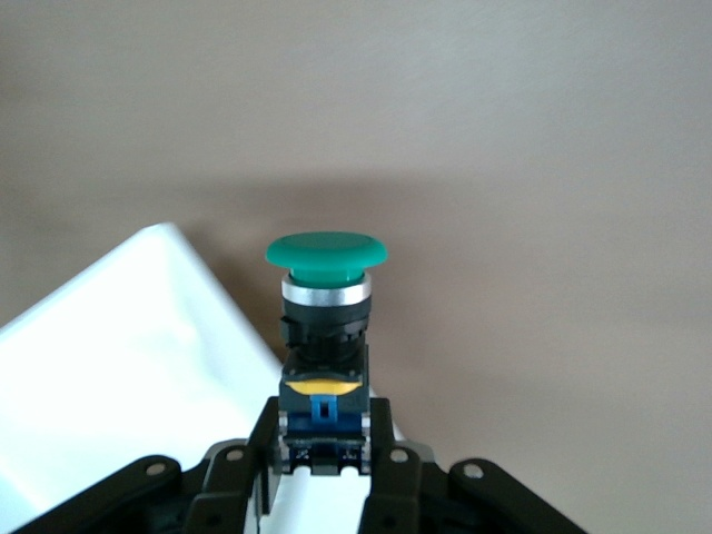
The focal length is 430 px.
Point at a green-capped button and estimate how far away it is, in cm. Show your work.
Pixel: (325, 250)
Edges: (266, 259), (386, 259)
Size in pixels = 386 - 266 = 120 px
Actual size ≈ 3.8 cm
Depth = focal length · actual size / size in pixels = 430 · 3.8 / 120 = 13.6 cm
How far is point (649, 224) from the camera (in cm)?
31.9
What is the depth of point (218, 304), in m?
0.302
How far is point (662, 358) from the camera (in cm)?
35.5
